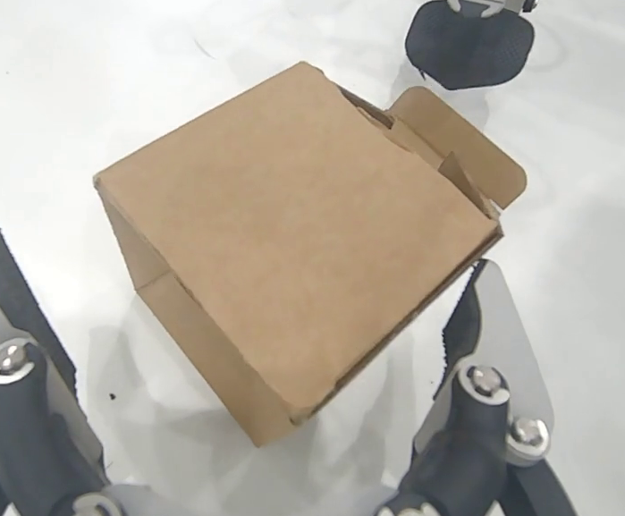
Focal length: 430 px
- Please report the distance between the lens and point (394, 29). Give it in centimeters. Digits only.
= 29.4
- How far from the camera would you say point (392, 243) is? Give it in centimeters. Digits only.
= 11.0
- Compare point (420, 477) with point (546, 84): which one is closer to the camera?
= point (420, 477)
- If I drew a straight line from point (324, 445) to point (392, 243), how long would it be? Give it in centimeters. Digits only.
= 9.4
